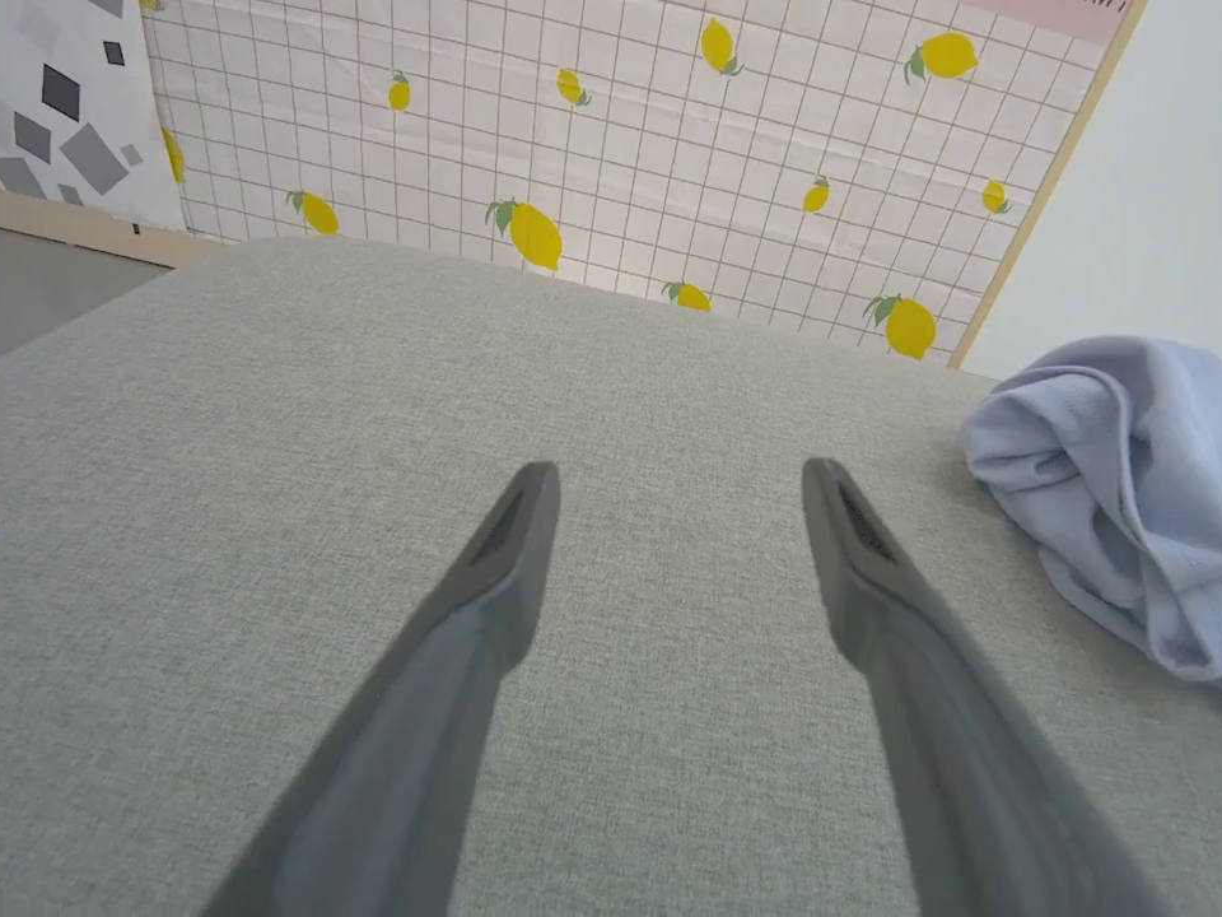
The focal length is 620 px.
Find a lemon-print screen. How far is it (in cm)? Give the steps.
Pixel: (606, 127)
Edges: (187, 182), (1055, 182)
Size in pixels = 1055 - 187 = 868 px
Physical size ≈ 127.9 cm
Depth = focal length · physical size / size in pixels = 620 · 127.9 / 868 = 91.4 cm
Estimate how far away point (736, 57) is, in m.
0.779
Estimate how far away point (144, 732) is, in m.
0.160
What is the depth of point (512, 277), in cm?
44.7
